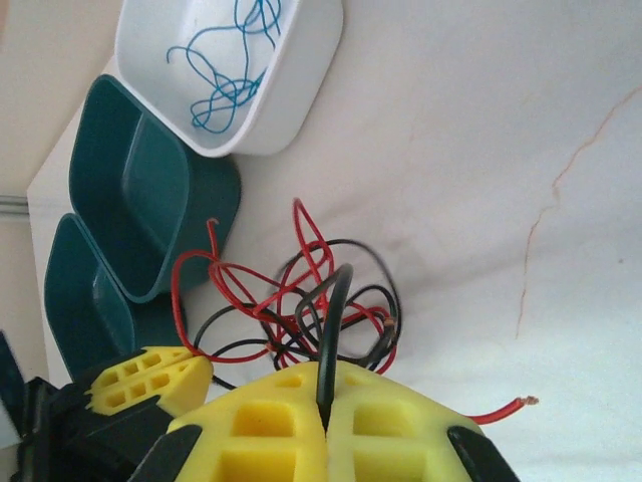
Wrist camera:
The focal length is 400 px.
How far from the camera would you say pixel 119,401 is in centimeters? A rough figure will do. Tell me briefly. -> In camera coordinates, pixel 119,401 has a depth of 22 centimeters.
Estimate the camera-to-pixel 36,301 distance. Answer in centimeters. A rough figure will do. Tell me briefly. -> The distance between the lens and pixel 36,301 is 79 centimeters.
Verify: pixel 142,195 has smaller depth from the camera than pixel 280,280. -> nope
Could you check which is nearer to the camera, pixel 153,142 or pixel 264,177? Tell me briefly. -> Comparing pixel 153,142 and pixel 264,177, the smaller distance from the camera belongs to pixel 264,177.
